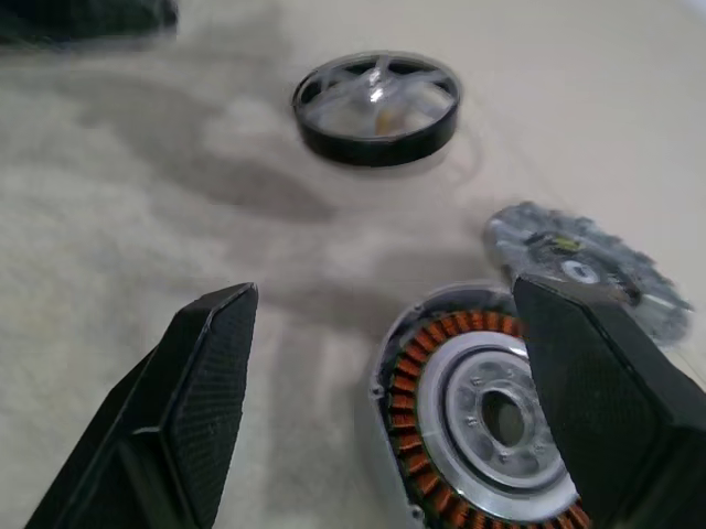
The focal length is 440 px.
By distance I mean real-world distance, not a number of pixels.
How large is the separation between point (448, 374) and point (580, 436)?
7.3cm

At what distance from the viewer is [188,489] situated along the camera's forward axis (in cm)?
6.3

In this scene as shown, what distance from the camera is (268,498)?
13.5 centimetres

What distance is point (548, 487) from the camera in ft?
0.42

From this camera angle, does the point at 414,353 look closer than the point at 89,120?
Yes

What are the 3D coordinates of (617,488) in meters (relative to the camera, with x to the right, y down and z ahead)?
(0.040, 0.033, 0.064)

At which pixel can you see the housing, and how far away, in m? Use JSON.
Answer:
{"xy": [485, 418], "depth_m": 0.141}

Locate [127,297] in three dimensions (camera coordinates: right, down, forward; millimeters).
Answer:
(-92, 13, 179)

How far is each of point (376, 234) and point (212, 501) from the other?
152 millimetres

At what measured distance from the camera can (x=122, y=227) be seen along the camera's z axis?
20.0cm

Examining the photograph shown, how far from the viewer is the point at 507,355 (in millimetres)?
149

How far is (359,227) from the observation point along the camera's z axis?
210 millimetres

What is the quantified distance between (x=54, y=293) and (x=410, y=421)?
14.9 centimetres

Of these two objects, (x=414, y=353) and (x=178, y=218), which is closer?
(x=414, y=353)

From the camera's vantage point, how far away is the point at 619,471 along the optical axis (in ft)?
0.21

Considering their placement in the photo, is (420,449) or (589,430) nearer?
(589,430)

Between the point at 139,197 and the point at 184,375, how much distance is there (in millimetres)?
174

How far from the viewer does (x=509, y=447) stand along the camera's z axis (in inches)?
5.26
